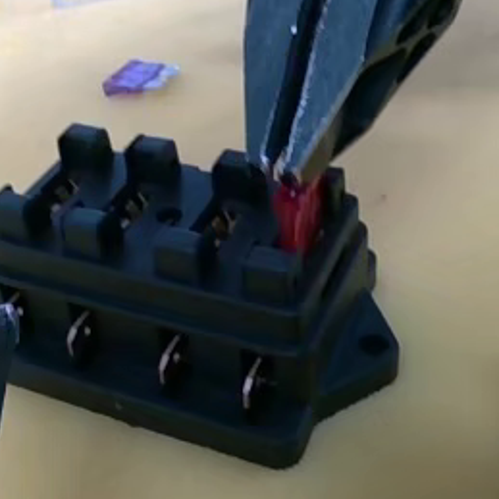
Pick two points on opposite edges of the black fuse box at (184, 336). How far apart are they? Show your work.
Physical size: about 4.8 cm
Edges: (168, 433), (214, 163)
Size in pixels = sqrt((214 - 168)^2 + (433 - 163)^2) = 274 px
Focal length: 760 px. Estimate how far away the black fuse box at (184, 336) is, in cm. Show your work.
Depth = focal length * physical size / size in pixels = 760 * 4.8 / 274 = 13.3 cm
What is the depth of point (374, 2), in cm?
10.5
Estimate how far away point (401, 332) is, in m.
0.142
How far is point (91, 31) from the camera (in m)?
0.288
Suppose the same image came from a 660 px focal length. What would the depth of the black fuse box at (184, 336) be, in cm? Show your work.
Depth = focal length * physical size / size in pixels = 660 * 4.8 / 274 = 11.6 cm
